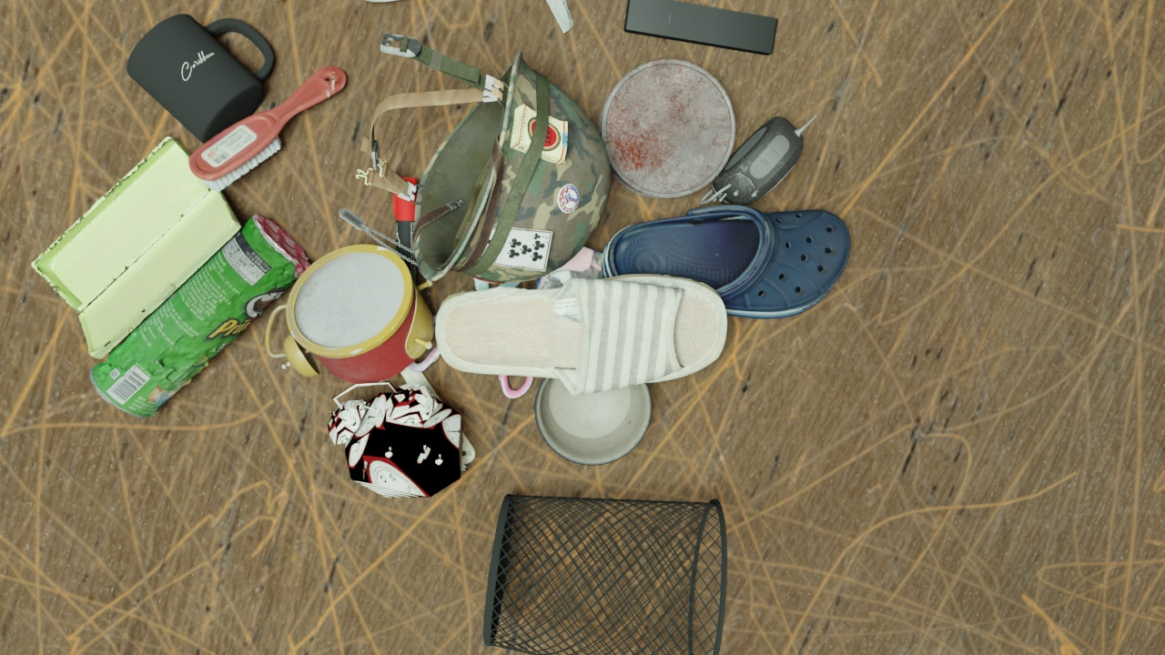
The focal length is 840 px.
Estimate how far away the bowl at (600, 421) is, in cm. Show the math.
Opposite edges: (535, 418), (650, 418)
Real span ≈ 11.7 cm
Span in the image = 650 - 535 = 115 px
Distance = focal length * real span / span in the image = 840 * 11.7 / 115 = 85.5 cm
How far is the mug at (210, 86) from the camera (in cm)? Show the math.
Opposite edges: (155, 24), (252, 114)
Real span ≈ 12.2 cm
Span in the image = sqrt((252 - 155)^2 + (114 - 24)^2) = 132 px
Distance = focal length * real span / span in the image = 840 * 12.2 / 132 = 77.6 cm
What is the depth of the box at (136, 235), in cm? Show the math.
Opposite edges: (82, 331), (226, 200)
Real span ≈ 18.6 cm
Span in the image = sqrt((226 - 82)^2 + (331 - 200)^2) = 195 px
Distance = focal length * real span / span in the image = 840 * 18.6 / 195 = 80.1 cm
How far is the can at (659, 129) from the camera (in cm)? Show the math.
Opposite edges: (667, 59), (667, 198)
Real span ≈ 13.6 cm
Span in the image = 198 - 59 = 139 px
Distance = focal length * real span / span in the image = 840 * 13.6 / 139 = 82.2 cm
